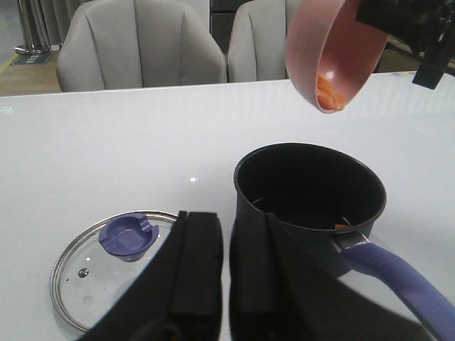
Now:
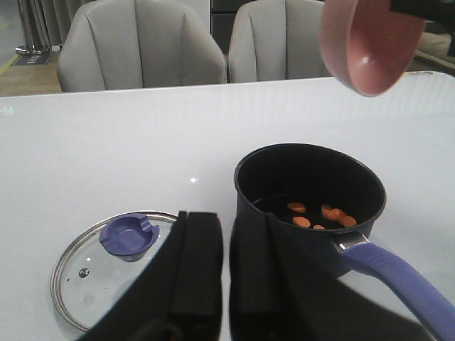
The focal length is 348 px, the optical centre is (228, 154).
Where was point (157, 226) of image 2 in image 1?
[156, 226]
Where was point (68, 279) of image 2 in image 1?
[67, 279]
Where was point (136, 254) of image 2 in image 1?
[136, 254]
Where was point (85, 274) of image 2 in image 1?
[85, 274]
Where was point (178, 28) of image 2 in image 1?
[178, 27]
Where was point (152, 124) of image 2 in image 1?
[152, 124]
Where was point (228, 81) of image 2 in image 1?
[228, 80]
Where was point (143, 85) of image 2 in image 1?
[142, 85]
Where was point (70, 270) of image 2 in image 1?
[70, 270]
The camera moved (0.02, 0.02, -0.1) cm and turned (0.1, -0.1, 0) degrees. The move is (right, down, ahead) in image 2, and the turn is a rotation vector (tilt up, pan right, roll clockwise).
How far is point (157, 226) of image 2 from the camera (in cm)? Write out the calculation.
In image 1: (156, 226)
Lens distortion: small
With the camera's turn undone = (156, 226) rotated by (-0.1, 0.1, 0) degrees = (157, 227)
Shift in y = 227 - 226 = 1 px, too small to triangulate
Depth ~ 38.2 cm
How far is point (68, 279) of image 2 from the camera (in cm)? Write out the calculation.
In image 1: (67, 279)
Lens distortion: small
With the camera's turn undone = (67, 279) rotated by (-0.1, 0.1, 0) degrees = (68, 280)
Shift in y = 280 - 279 = 1 px, too small to triangulate
Depth ~ 38.9 cm
